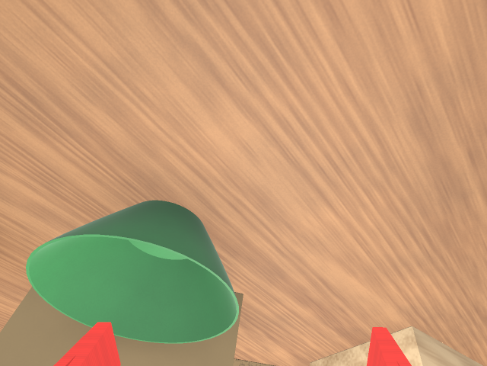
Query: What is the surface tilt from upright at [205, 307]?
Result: 30 deg
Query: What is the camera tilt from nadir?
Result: 42 deg
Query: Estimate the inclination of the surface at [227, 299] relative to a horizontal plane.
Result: 61 deg
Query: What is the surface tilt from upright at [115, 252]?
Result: 31 deg
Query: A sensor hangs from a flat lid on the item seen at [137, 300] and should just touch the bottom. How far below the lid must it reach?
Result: 4 cm
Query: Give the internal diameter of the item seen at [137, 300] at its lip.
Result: 10 cm
